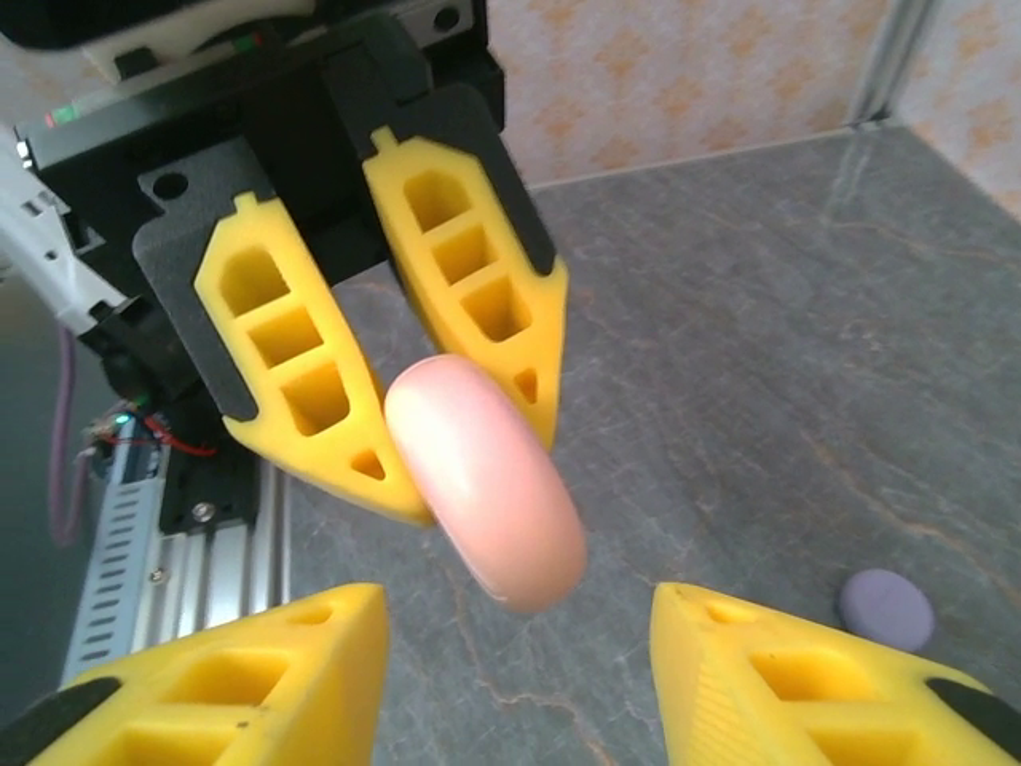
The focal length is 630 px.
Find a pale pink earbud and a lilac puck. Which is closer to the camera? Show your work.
Pale pink earbud: at (495, 490), depth ~ 9.4 cm
Lilac puck: at (884, 607), depth ~ 36.8 cm
Comparison: 9.4 < 36.8
Closer: pale pink earbud
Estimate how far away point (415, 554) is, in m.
0.429
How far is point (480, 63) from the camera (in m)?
0.147
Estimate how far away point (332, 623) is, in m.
0.077
